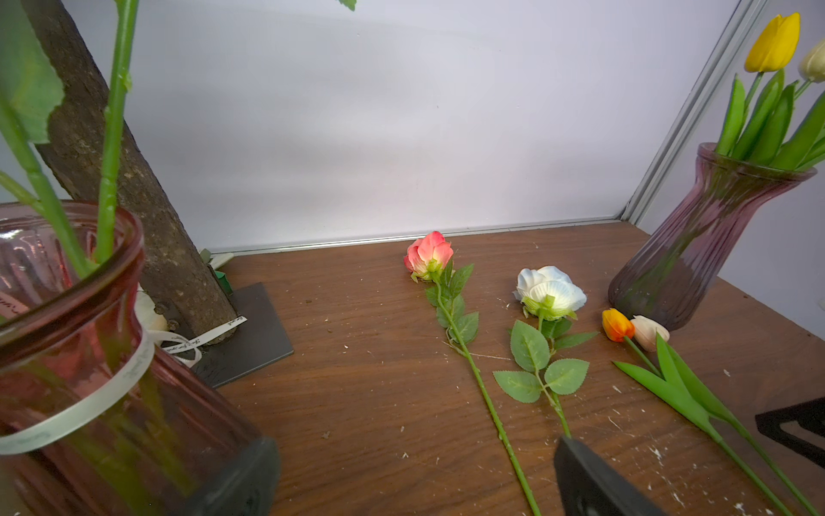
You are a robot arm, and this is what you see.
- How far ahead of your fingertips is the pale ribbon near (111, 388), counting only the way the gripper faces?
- 0.9 in.
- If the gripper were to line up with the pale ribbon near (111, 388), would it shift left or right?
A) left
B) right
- A
